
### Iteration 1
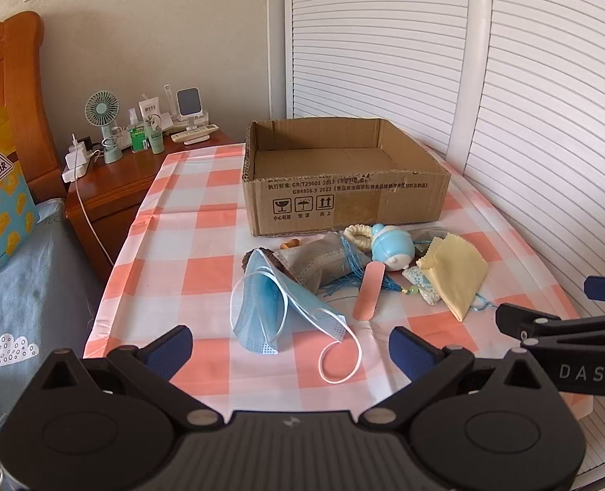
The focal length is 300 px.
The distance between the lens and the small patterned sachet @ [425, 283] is 281 mm.
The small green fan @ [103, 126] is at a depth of 647 mm.

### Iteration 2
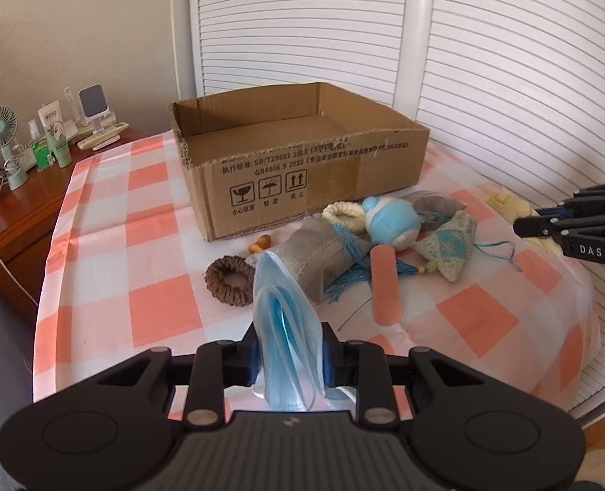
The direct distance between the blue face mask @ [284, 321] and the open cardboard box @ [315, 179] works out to 164 mm.

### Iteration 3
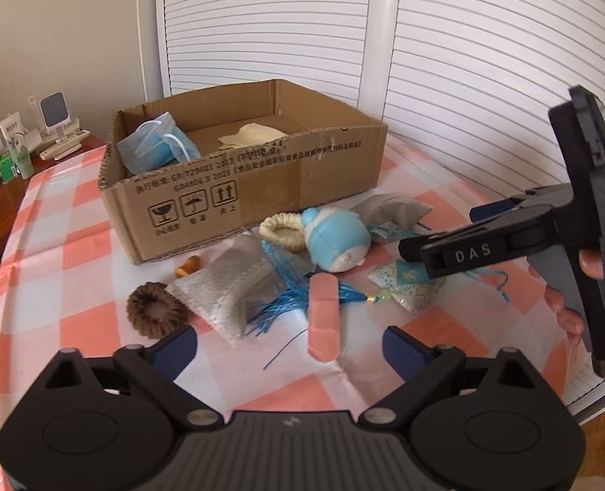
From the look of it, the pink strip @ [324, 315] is 186 mm from the camera.
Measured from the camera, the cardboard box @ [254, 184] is 226 mm away.
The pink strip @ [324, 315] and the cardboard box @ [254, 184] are 111 mm apart.
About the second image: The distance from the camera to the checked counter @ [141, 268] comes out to 231 mm.
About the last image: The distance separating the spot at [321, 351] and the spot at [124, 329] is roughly 134 mm.
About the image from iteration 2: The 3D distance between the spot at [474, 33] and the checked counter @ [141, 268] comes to 557 mm.
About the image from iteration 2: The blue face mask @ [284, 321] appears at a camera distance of 123 mm.
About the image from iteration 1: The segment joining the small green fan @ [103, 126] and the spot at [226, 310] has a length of 715 mm.
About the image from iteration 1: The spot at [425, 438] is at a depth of 47 mm.
